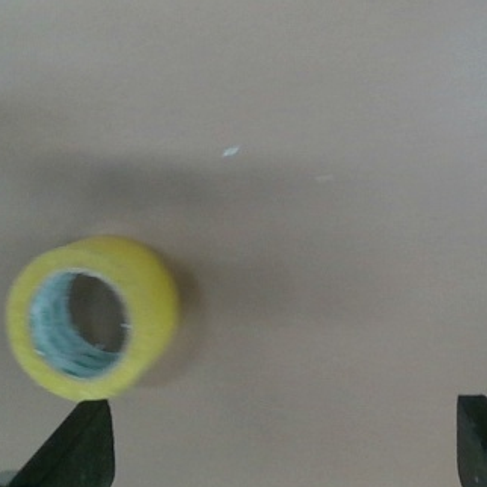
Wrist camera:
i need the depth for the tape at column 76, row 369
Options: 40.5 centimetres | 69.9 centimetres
40.5 centimetres
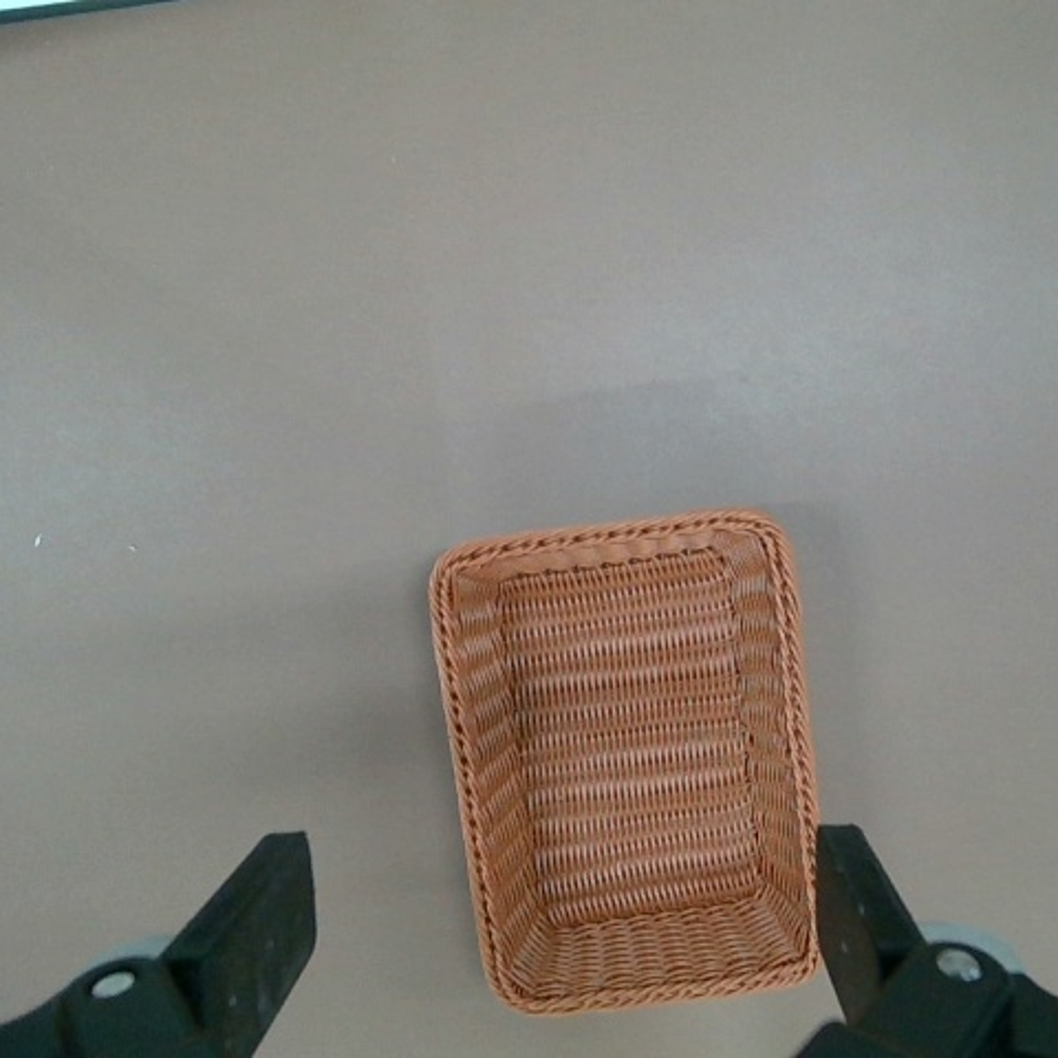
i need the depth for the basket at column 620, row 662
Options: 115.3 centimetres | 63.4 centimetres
63.4 centimetres
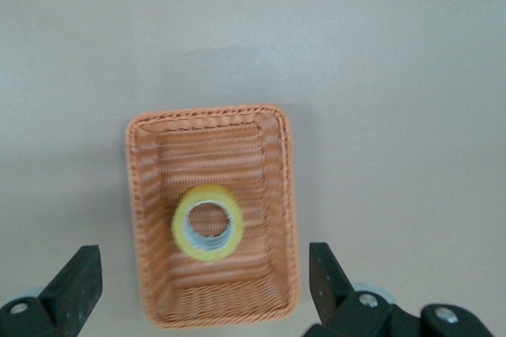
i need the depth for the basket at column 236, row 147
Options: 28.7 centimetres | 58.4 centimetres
58.4 centimetres
